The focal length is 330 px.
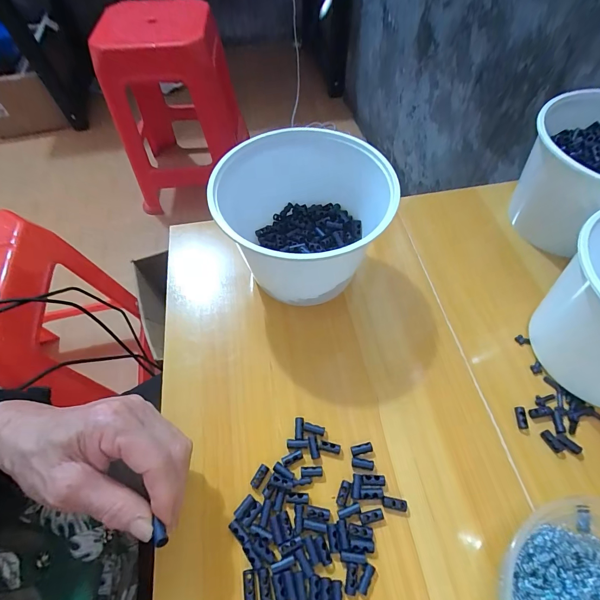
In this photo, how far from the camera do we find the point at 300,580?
239 mm

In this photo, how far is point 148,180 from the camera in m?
1.076

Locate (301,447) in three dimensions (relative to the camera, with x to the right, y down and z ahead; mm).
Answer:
(1, 127, 286)

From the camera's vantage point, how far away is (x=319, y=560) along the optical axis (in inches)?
9.60

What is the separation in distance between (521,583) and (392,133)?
119.1 cm

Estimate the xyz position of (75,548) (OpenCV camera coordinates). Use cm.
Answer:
(-18.7, 20.6, 27.5)

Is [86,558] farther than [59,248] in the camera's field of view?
No

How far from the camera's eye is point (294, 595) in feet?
0.770

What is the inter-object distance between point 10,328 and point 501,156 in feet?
2.851

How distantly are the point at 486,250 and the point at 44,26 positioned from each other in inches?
71.20

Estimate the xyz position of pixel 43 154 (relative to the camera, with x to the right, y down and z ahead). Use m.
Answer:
(-1.041, -0.588, 1.343)

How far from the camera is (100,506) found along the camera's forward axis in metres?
0.196

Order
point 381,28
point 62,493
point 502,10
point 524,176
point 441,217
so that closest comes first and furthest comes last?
point 62,493, point 524,176, point 441,217, point 502,10, point 381,28

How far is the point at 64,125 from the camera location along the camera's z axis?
1360mm

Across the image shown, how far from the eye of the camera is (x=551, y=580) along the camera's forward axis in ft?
0.755

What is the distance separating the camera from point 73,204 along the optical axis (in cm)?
134.4

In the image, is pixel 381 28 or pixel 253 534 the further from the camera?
pixel 381 28

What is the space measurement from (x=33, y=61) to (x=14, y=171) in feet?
1.400

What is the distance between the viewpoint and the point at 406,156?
41.72 inches

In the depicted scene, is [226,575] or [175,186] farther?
[175,186]

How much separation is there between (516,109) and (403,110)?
1.652 feet

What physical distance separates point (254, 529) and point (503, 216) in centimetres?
52.0

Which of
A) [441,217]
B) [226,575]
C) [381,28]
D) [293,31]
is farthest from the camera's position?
[293,31]
